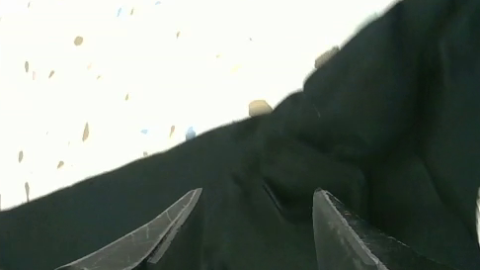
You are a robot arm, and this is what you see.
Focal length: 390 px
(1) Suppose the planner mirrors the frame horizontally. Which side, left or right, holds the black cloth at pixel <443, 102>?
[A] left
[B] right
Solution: A
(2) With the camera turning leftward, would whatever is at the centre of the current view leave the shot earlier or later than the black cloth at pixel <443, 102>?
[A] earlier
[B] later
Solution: B
